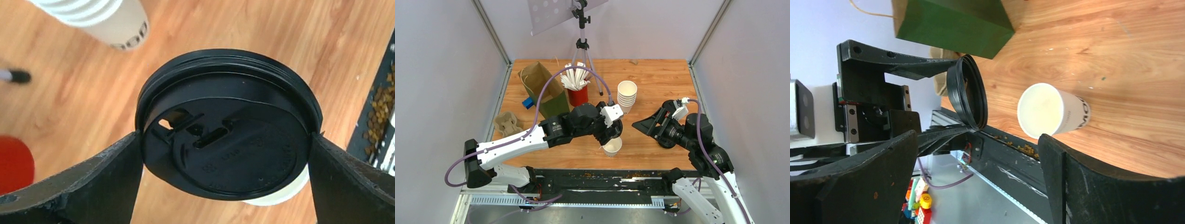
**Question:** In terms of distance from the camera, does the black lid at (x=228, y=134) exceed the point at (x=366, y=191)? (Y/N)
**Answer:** Y

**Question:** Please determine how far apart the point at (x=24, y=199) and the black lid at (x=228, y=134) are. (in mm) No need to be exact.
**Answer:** Approx. 78 millimetres

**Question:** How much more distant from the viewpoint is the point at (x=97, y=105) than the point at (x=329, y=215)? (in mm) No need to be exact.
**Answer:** Approx. 319 millimetres

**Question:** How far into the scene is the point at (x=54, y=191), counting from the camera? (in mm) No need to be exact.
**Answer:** Approx. 83 millimetres

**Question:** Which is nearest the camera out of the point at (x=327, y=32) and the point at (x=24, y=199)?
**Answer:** The point at (x=24, y=199)

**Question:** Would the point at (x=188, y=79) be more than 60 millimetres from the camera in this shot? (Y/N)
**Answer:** Y

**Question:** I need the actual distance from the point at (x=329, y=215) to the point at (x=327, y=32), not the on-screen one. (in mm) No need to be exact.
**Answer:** Approx. 328 millimetres

